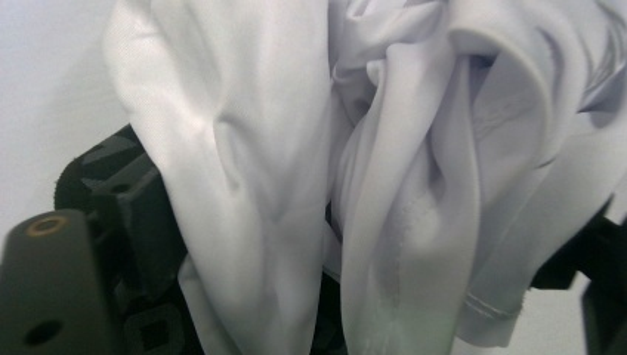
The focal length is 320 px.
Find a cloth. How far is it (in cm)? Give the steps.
Pixel: (428, 114)
Endpoints: (164, 177), (620, 177)
Apparent size = 620 - 164 = 456 px
True size ≈ 8.9 cm
Distance from the camera = focal length · true size / apparent size = 320 · 8.9 / 456 = 6.2 cm
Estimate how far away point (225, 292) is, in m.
0.07
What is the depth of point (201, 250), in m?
0.07
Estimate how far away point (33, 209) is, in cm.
11.6
